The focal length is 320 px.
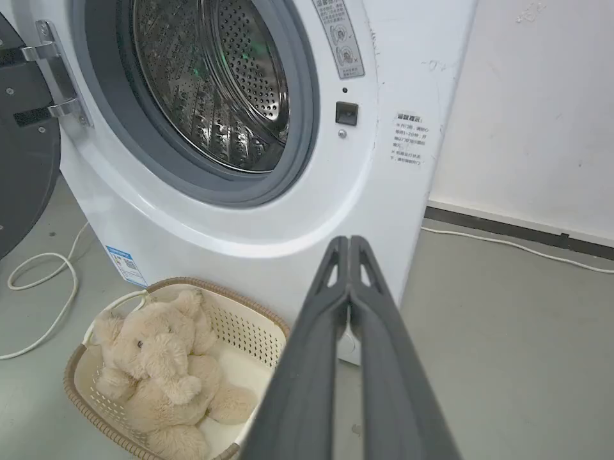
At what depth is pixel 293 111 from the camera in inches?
13.03

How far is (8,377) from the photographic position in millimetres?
618

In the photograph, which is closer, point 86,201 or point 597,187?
point 86,201

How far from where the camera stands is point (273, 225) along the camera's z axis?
0.457 metres

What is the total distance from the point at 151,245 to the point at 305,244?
12.77 inches

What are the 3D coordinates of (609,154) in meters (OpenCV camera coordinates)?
(0.682, -0.172, 0.623)

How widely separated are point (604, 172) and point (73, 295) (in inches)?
49.85

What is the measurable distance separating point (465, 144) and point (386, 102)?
598 millimetres

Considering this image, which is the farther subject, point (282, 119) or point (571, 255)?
point (571, 255)

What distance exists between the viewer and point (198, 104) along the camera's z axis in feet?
1.632

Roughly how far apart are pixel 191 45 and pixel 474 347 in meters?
0.728

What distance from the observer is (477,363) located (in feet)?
1.923

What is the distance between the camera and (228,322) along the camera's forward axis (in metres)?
0.599

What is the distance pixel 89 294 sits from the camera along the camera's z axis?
767mm

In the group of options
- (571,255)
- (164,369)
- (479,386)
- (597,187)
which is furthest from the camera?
(571,255)

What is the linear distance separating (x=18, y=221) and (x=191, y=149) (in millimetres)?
262

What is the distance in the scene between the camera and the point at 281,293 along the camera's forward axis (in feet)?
1.700

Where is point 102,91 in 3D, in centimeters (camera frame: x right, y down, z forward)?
(-27.4, -18.6, 44.0)

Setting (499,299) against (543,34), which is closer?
(543,34)

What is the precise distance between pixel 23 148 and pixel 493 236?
1010mm

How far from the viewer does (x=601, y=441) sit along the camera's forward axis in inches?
18.15

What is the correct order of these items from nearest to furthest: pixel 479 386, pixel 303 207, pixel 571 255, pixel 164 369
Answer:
pixel 303 207 < pixel 164 369 < pixel 479 386 < pixel 571 255

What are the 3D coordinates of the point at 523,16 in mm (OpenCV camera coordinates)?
(424, -423, 558)
